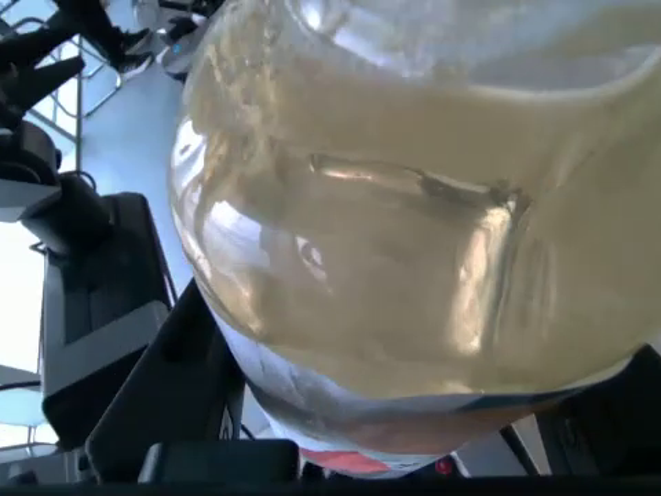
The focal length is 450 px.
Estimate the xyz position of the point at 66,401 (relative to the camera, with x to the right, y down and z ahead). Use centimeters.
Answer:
(-26.6, 15.5, 45.5)

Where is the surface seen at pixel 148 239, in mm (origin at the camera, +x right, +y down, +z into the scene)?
(-227, -11, 563)

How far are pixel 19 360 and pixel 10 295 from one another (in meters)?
0.294

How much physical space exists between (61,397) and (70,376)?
21 mm

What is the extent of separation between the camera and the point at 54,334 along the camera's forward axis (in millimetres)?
506

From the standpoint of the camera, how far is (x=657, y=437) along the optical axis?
0.064 m

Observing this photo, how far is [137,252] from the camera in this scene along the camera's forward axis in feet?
1.802

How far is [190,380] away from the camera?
3.00 inches

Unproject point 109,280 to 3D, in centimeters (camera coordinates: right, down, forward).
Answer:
(-26.2, 3.8, 53.7)

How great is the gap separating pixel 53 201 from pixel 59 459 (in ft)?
0.877

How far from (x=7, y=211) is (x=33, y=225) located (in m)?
0.039

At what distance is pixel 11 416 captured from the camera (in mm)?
1734

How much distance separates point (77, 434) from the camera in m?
0.454

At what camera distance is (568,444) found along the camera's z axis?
79mm

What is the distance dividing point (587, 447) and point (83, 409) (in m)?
0.500

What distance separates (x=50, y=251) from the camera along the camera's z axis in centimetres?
55.9

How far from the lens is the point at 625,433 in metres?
0.064

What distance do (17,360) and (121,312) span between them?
166.8 cm
